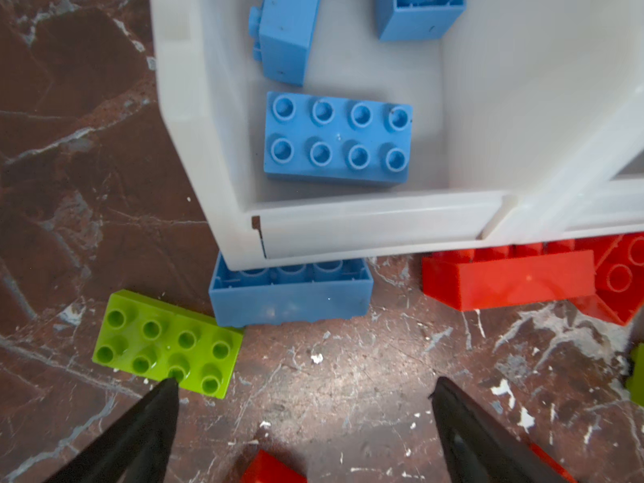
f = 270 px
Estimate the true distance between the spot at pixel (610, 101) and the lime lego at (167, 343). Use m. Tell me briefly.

About 0.175 m.

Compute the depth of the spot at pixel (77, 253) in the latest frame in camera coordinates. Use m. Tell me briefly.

Approximately 0.124 m.

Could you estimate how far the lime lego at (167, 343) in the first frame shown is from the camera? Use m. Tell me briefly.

Estimated at 0.125 m.

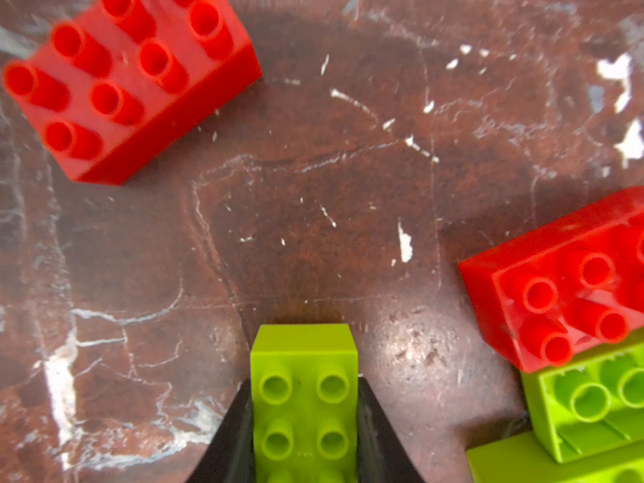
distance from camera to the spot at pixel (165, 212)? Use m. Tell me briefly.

Close to 0.094 m.

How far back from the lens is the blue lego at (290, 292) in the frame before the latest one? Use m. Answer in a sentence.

The blue lego at (290, 292) in the frame before the latest one sits about 0.108 m away.

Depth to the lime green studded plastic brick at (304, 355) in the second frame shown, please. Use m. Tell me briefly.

Close to 0.080 m.

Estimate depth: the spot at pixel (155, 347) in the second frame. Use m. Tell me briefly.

Estimated at 0.099 m.

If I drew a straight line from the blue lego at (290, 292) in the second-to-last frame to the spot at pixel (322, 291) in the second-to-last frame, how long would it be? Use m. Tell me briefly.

Around 0.013 m, point to point.

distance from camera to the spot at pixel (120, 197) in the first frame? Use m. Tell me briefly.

Looks like 0.126 m.

